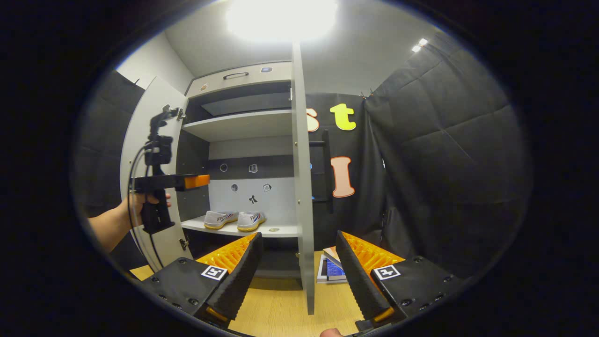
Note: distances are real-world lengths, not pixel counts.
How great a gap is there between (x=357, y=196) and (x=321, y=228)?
340 mm

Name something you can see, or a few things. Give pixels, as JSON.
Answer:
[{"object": "wooden floor", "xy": [281, 304]}]

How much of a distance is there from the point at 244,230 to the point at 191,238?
0.948ft

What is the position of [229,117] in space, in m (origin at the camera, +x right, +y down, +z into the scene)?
(-0.258, -0.226, 0.469)

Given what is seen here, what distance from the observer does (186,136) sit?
1.610 ft

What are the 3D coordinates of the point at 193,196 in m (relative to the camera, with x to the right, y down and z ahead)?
(-0.488, 0.127, 0.549)

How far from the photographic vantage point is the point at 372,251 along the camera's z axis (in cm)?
9.3

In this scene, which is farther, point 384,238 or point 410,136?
point 384,238

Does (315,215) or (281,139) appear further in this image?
(315,215)

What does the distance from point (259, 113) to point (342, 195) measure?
0.75 m

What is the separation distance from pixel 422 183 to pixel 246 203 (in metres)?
0.89

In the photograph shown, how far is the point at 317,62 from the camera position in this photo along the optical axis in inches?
42.52

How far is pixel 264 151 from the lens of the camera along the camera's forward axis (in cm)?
72.4

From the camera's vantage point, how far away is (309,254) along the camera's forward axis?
0.567 ft

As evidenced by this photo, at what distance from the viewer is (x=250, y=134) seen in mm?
661

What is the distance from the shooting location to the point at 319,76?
3.538 feet

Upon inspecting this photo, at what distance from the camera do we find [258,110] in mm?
694

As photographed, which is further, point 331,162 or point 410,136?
point 331,162
